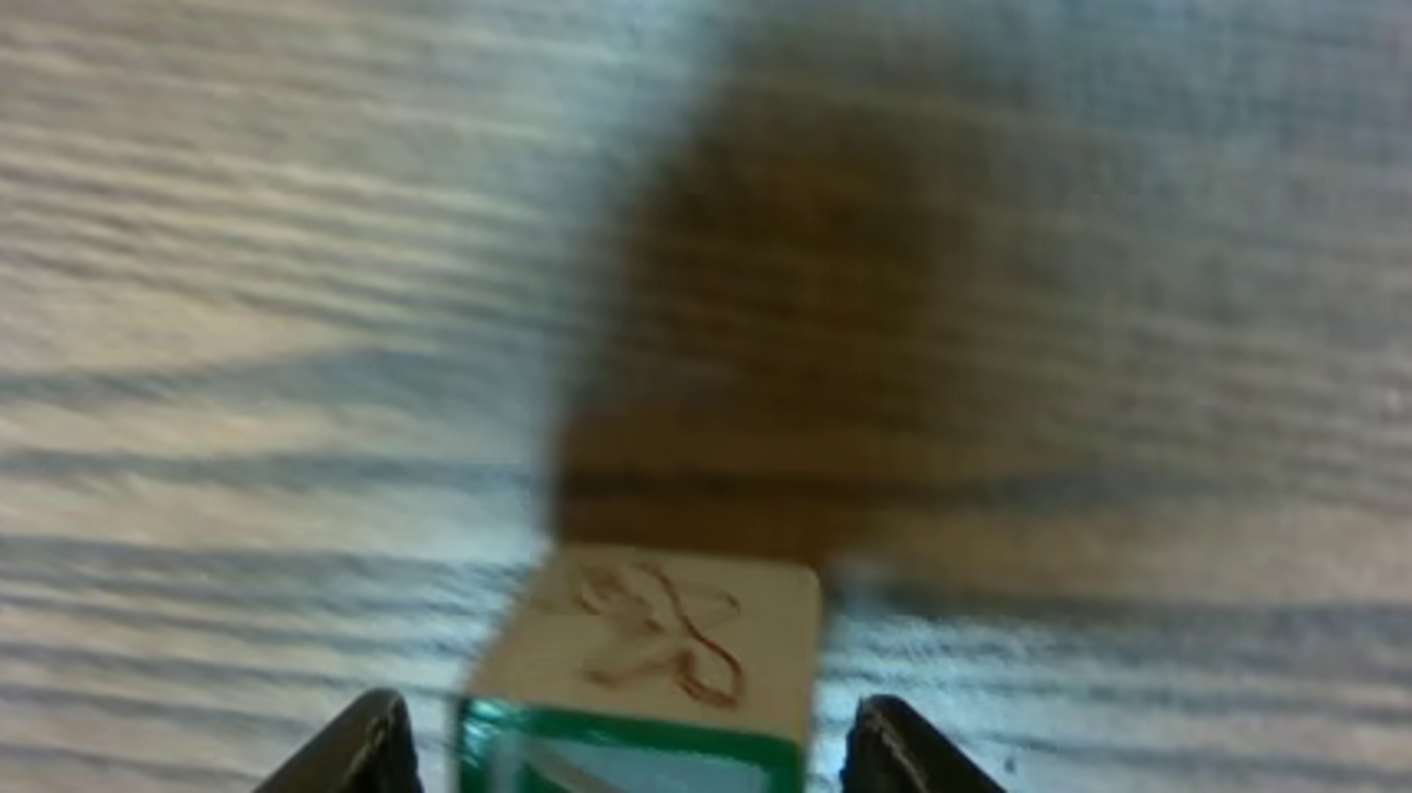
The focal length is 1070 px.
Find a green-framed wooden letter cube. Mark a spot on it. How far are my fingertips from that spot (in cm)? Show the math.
Where the fingertips would meet: at (622, 752), depth ~ 9.5 cm
Green-framed wooden letter cube: at (640, 692), depth ~ 9.0 cm
Forward = object depth - fingertip depth = 9.0 - 9.5 = -0.5 cm
Right of the fingertips ~ 0.1 cm
Down from the fingertips ~ -0.7 cm
Straight-line distance = sqrt(forward**2 + right**2 + down**2) = sqrt((-0.5)**2 + 0.1**2 + (-0.7)**2) = 0.9 cm
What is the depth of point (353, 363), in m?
0.116
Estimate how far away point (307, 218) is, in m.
0.113
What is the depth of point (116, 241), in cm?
11.9
